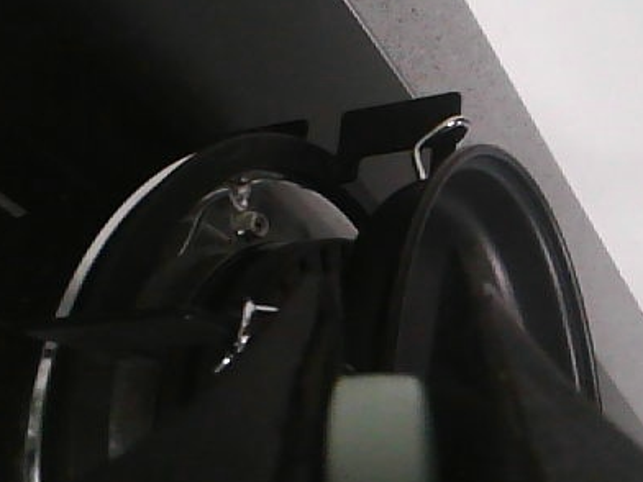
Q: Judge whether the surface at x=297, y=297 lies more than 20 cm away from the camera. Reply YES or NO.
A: NO
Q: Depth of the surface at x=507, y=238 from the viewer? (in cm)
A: The depth is 28.4 cm.
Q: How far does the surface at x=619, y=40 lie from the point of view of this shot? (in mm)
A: Around 434 mm.
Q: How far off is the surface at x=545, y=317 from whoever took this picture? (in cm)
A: It's 29.2 cm away.
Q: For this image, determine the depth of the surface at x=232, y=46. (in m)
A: Roughly 0.275 m.
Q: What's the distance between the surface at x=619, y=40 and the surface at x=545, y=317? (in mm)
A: Around 218 mm, point to point.
